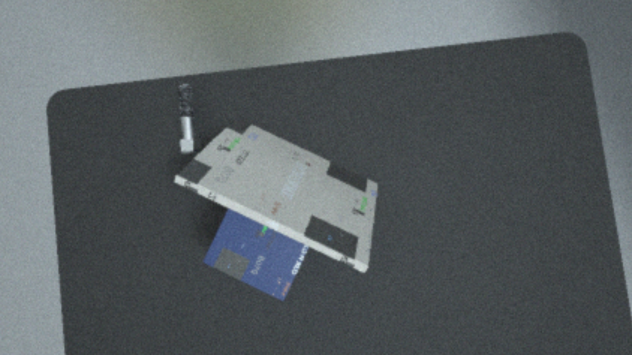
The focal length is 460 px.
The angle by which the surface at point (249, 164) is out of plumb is 31 degrees.
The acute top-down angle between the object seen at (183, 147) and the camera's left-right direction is 85 degrees.
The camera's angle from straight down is 4 degrees.
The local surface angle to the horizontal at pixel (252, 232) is 0 degrees.
